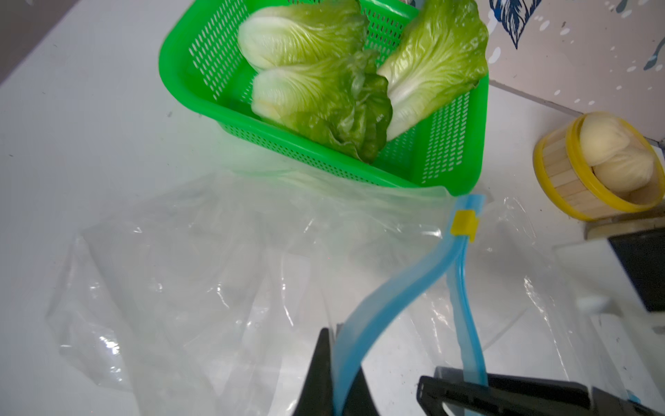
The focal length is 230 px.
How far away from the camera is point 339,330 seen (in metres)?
0.088

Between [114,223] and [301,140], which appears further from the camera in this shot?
[114,223]

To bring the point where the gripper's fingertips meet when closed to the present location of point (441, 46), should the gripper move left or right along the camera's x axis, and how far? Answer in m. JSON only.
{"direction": "right", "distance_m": 0.126}

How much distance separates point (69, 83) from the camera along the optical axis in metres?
0.318

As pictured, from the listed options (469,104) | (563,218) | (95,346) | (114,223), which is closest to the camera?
(95,346)

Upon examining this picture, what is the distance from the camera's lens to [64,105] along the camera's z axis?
0.308 metres

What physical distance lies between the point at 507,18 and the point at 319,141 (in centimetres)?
44.7

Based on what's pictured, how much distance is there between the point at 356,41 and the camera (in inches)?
11.50

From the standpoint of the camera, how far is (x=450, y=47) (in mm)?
267

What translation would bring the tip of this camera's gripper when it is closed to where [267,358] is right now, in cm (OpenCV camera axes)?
(-6.9, 10.8, 15.9)

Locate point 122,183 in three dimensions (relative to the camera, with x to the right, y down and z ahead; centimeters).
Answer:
(-26.1, -2.4, 29.1)

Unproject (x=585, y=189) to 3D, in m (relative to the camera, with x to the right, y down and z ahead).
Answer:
(0.389, -0.019, 0.354)

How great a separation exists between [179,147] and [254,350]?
10.29 inches

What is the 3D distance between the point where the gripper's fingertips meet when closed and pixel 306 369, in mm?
205

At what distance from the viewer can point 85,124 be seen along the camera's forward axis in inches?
12.00

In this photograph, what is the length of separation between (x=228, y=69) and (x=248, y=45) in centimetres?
4.5

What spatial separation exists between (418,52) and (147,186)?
368 mm

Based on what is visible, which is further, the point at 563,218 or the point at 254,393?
the point at 563,218

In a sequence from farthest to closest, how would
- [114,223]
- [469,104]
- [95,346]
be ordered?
1. [469,104]
2. [114,223]
3. [95,346]

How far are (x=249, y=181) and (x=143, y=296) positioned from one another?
16.8cm

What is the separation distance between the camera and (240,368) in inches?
9.74

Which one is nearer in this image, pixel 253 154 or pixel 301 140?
pixel 301 140

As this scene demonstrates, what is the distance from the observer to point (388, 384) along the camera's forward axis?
0.902ft

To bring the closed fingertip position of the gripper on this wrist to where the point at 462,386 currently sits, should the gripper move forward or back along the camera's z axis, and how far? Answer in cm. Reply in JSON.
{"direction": "forward", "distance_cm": 3.8}

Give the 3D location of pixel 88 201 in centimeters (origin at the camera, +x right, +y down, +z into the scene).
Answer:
(-29.0, -0.2, 27.8)

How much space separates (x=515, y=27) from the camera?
0.425 meters

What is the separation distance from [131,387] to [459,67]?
1.577 ft
